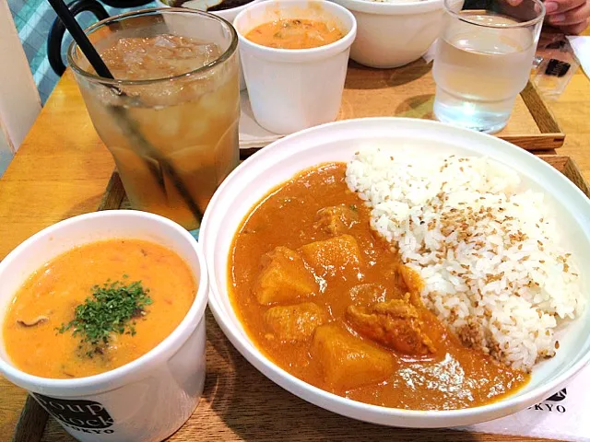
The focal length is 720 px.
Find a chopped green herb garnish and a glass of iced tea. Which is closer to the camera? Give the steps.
Chopped green herb garnish: at (108, 314), depth ≈ 30.2 cm
Glass of iced tea: at (165, 106), depth ≈ 37.2 cm
Comparison: 30.2 < 37.2
Closer to the camera: chopped green herb garnish
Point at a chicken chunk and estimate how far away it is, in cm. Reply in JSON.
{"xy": [392, 326], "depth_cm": 34.4}
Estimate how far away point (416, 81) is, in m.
0.541
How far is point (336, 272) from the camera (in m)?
0.381
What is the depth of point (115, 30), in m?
0.416
